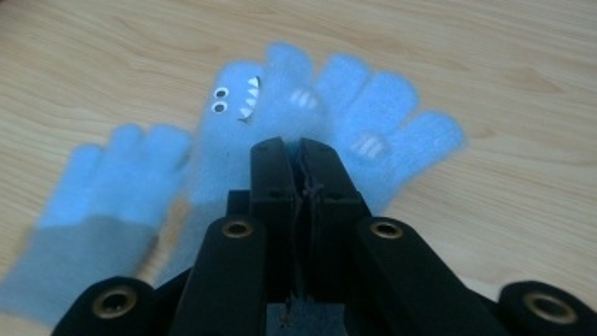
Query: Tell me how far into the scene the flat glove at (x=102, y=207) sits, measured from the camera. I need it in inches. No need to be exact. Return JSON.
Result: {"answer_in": 8}
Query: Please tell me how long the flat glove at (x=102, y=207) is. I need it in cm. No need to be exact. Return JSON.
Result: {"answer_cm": 13}
